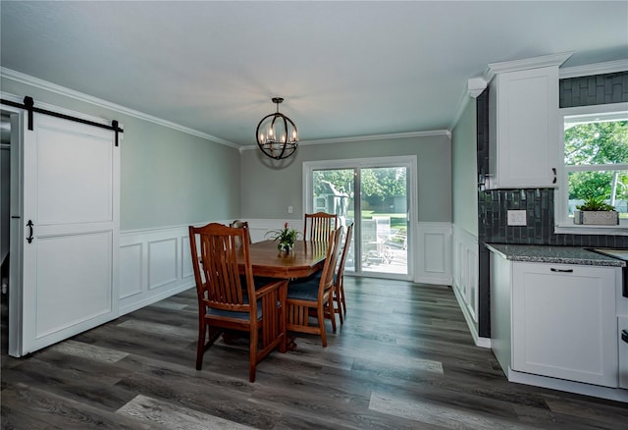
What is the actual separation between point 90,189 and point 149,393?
2.10 m

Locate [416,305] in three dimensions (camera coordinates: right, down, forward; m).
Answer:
(1.23, 1.09, 3.63)

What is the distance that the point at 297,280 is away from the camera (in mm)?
3170

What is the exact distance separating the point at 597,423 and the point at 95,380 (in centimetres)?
317

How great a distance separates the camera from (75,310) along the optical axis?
290 cm

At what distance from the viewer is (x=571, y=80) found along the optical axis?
2.42 m

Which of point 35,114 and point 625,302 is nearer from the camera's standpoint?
point 625,302

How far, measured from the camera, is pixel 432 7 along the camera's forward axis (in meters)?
1.68

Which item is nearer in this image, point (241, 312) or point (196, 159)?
point (241, 312)

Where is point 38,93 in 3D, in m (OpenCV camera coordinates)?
(-2.43, -1.07, 2.67)

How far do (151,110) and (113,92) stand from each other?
1.82ft

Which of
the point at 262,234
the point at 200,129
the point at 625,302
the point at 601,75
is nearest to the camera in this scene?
the point at 625,302

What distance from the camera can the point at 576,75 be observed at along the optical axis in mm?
2396

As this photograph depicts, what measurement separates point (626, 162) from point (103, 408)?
4046 mm

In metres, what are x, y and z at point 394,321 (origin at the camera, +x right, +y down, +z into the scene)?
(0.84, 1.11, 3.16)

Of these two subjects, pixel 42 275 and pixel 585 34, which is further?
pixel 42 275

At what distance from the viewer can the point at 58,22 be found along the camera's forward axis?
183 cm

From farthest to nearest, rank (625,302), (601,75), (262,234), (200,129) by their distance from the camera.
(262,234) → (200,129) → (601,75) → (625,302)

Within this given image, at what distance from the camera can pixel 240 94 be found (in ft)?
9.93

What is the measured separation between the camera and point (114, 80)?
2.68 meters

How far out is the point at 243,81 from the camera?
2713 mm

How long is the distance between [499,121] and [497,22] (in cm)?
76

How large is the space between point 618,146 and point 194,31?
3.22m
